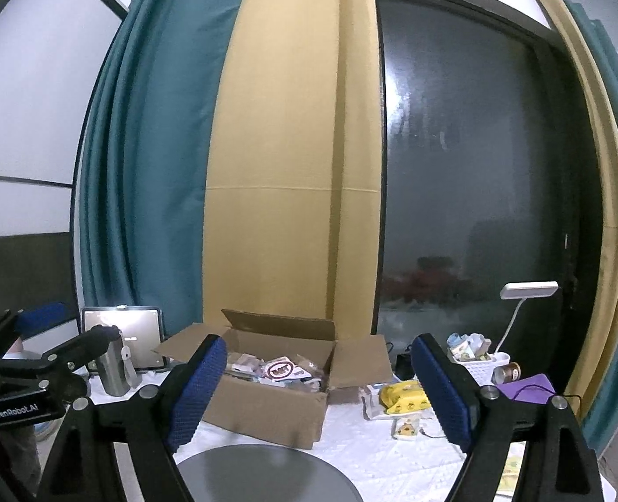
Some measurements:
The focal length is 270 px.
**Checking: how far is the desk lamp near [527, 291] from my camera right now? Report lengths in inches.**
16.6 in

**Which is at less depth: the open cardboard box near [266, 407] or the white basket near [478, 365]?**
The open cardboard box

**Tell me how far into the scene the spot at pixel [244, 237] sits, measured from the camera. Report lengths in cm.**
61.8 cm

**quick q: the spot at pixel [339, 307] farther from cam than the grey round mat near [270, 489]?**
Yes

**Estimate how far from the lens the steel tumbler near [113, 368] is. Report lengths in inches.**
17.2 in

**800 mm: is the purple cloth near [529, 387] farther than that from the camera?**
No

